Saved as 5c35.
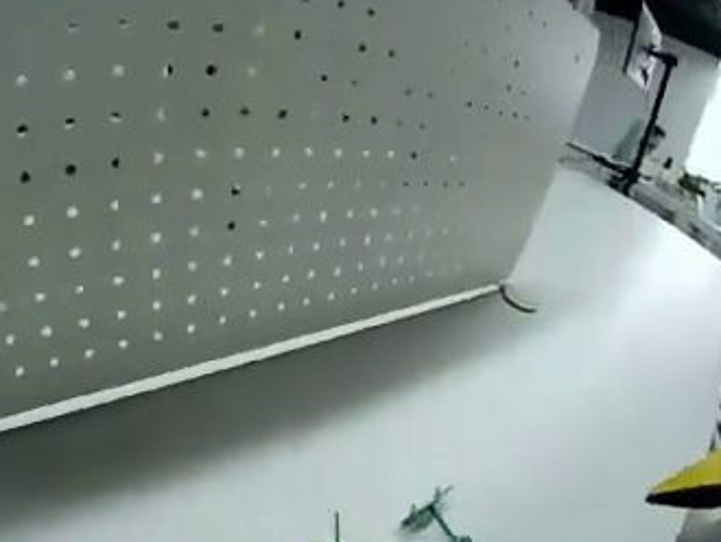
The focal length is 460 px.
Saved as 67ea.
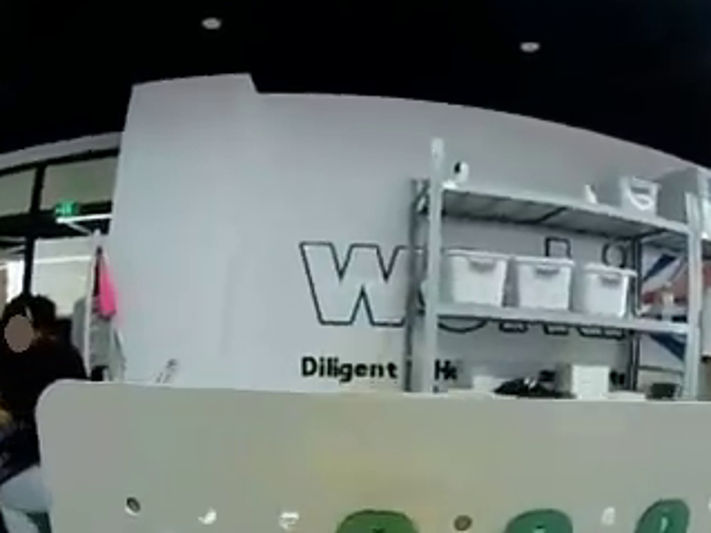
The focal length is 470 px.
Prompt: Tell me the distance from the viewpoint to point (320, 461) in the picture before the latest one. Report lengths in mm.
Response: Approx. 303 millimetres

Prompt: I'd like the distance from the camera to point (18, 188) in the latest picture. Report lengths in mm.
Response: Approx. 3181 millimetres

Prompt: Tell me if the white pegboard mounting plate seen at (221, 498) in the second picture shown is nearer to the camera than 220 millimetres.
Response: Yes

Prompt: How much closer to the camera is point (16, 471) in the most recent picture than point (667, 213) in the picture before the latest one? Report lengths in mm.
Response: 1252 millimetres

